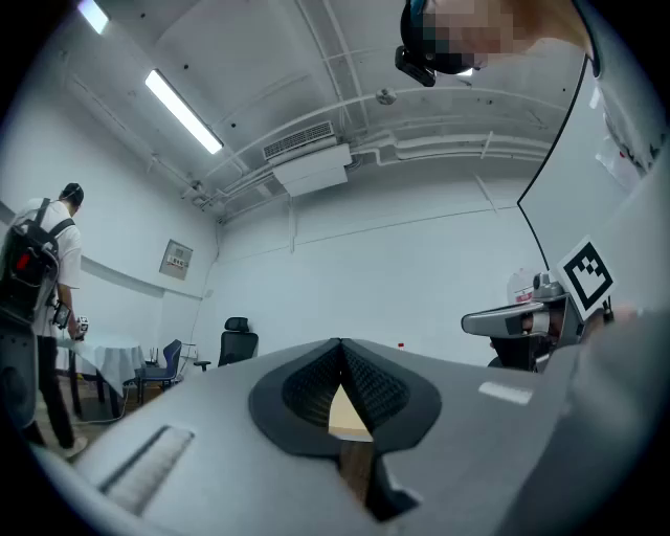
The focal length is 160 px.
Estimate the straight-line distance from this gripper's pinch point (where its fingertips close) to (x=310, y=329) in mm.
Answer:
1571

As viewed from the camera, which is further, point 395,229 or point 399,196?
point 399,196

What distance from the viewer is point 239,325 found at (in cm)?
165.9

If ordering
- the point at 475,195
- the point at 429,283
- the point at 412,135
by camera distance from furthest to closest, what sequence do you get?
the point at 412,135 > the point at 475,195 > the point at 429,283

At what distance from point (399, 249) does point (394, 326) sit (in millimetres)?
749

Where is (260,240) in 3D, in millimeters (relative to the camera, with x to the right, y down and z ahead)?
(-1147, -353, 2219)

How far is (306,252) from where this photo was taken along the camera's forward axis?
187.1cm

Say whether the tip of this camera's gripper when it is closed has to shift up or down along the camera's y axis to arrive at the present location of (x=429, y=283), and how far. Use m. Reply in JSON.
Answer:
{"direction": "down", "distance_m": 0.128}

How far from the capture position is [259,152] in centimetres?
175.0

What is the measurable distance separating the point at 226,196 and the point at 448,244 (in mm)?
3063

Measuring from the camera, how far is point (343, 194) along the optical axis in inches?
80.03

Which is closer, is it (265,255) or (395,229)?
(395,229)

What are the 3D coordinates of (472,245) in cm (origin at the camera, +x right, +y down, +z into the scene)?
(138.1, -18.5, 130.4)

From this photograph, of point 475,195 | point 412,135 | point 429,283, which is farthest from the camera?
point 412,135

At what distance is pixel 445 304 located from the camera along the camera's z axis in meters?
1.228

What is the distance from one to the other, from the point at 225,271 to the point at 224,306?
0.574m

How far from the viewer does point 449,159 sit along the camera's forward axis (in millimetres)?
1730

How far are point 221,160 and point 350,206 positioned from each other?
6.283ft

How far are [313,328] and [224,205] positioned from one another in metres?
2.474

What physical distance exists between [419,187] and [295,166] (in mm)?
1512

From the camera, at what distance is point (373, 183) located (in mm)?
1951

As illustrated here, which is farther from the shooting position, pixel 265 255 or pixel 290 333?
pixel 265 255

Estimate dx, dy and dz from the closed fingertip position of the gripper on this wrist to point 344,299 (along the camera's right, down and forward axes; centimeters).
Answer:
(7.5, 30.5, 142.0)

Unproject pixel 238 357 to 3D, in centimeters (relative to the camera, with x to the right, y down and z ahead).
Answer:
(-113.5, 108.6, 148.9)

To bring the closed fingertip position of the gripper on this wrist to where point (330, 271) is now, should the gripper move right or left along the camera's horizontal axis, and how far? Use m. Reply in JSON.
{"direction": "left", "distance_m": 0.076}

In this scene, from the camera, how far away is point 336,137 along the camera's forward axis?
1.404 meters

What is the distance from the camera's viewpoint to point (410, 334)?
123.8cm
